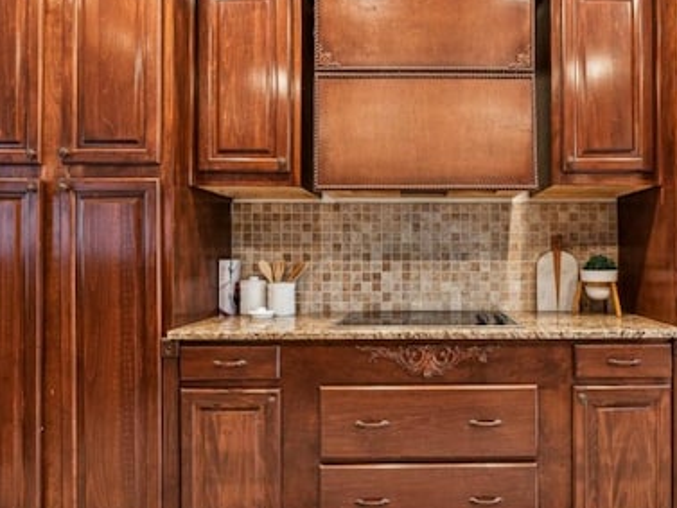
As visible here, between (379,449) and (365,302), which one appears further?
(365,302)

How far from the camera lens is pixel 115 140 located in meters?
2.59

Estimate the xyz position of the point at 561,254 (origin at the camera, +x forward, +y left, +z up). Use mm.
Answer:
(3036, -1087, 1)

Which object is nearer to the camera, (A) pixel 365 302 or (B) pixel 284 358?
(B) pixel 284 358

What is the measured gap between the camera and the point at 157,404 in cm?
253

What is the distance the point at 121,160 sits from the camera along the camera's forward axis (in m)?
2.58

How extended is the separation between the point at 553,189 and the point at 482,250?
1.75 feet

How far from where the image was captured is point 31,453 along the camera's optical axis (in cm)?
257

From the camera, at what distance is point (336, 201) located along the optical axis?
319 centimetres

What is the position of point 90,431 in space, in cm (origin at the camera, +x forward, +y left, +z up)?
(256, 91, -67)

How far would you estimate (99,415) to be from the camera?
2.55 m

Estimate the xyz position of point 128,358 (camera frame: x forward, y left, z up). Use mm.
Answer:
(2543, 773, -393)

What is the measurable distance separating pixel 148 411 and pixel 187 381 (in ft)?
0.60

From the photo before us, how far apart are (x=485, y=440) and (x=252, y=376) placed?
0.92 meters

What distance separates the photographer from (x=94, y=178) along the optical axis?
2591 millimetres

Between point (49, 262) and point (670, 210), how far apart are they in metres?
2.40

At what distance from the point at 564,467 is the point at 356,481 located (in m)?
0.79

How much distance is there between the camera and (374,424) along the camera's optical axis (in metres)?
2.43

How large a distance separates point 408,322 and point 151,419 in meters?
1.08

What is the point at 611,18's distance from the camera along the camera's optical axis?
100 inches
